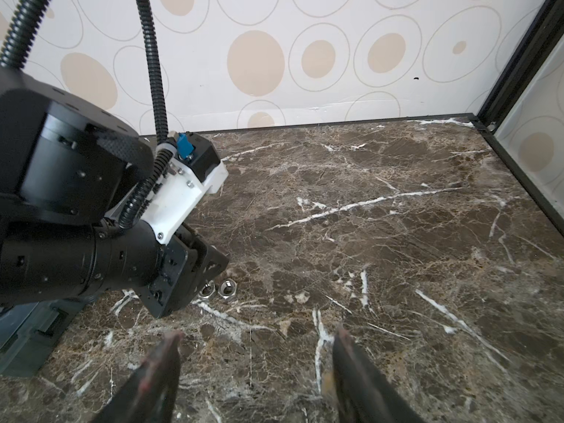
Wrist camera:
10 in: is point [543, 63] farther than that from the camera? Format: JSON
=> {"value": true}
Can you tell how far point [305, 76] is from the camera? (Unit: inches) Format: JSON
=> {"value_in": 18.2}
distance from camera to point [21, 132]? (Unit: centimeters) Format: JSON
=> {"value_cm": 9.5}
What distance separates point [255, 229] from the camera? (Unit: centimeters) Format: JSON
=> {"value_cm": 34.6}
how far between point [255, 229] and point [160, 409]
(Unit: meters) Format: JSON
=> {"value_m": 0.280}
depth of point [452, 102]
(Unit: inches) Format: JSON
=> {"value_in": 19.7}
